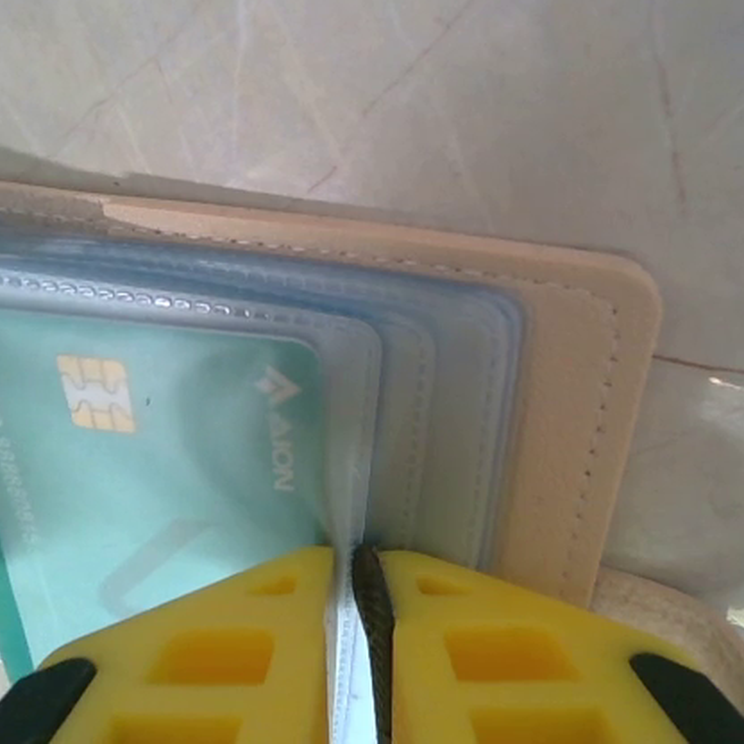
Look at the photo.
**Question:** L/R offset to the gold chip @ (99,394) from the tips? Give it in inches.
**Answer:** It's 1.2 in left.

